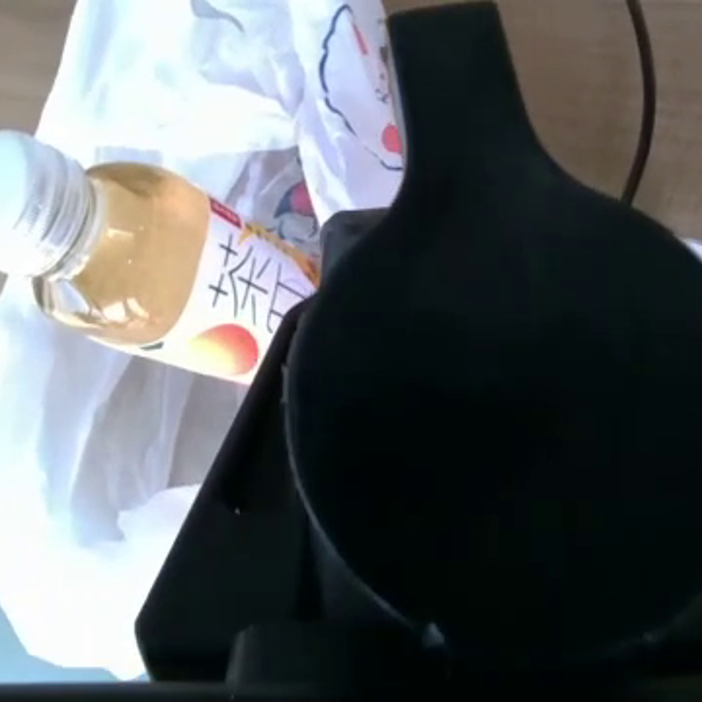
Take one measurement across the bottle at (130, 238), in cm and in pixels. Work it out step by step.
Physical size ≈ 6.2 cm
Edges: (84, 333), (165, 170)
Size in pixels = √((165 - 84)² + (333 - 170)²) = 182 px
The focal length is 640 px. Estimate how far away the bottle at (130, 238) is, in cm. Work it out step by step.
Distance from the camera = focal length · physical size / size in pixels = 640 · 6.2 / 182 = 21.8 cm
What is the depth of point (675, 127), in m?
0.28
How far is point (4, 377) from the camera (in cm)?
35.2
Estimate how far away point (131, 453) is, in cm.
35.7
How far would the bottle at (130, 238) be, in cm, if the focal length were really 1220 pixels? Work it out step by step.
Distance from the camera = focal length · physical size / size in pixels = 1220 · 6.2 / 182 = 41.6 cm
